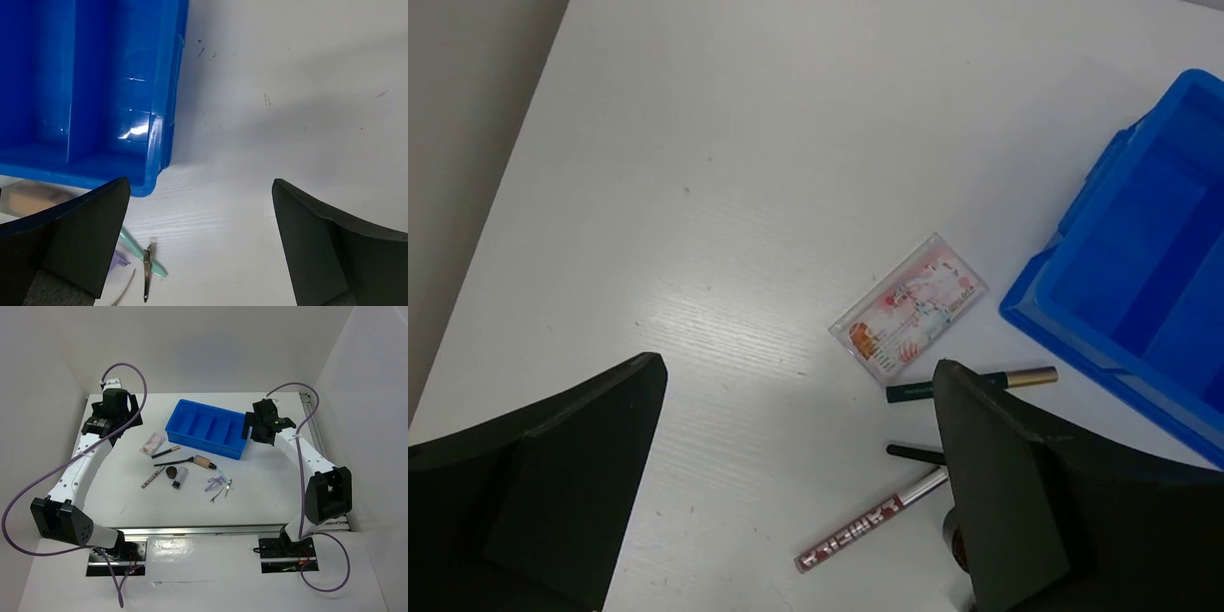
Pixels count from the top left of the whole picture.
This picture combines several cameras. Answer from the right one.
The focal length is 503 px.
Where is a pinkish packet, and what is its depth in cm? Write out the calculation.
Pixel: (908, 310)
Edges: (856, 359), (961, 260)
Span in pixels = √((961 - 856)² + (359 - 260)²) = 144 px
Physical span ≈ 11.3 cm
Depth = focal length · physical span / span in pixels = 503 · 11.3 / 144 = 39.5 cm
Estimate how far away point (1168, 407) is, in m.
0.344
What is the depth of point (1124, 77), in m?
0.414
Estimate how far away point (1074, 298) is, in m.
0.394
